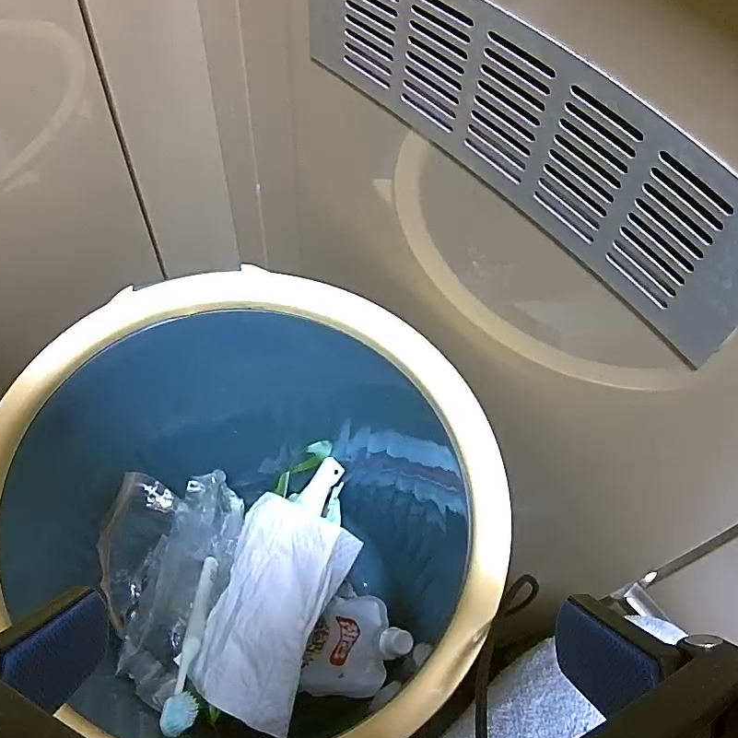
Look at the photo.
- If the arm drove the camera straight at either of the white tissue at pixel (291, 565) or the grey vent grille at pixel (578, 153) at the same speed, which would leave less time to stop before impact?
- The grey vent grille.
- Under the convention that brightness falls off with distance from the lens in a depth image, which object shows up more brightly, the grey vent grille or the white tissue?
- The grey vent grille.
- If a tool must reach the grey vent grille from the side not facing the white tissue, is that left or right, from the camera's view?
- Right.
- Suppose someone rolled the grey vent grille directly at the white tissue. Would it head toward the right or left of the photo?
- Left.
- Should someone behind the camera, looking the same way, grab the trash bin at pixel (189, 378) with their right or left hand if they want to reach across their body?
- Right.
